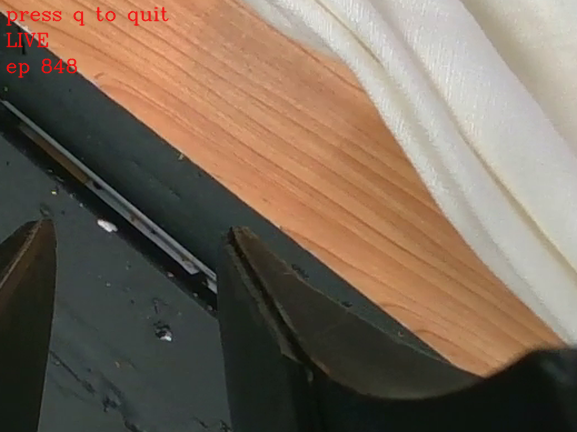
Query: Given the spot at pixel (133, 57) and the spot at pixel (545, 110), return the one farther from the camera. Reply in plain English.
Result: the spot at pixel (133, 57)
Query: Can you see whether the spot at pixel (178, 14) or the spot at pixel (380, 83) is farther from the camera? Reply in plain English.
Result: The spot at pixel (178, 14) sits farther back.
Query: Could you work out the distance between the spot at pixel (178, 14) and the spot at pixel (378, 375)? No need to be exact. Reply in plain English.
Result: Roughly 7 inches.
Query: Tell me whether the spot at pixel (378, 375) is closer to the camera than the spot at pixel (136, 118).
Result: Yes.
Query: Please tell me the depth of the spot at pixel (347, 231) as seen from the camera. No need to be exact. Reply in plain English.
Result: About 9 inches from the camera.
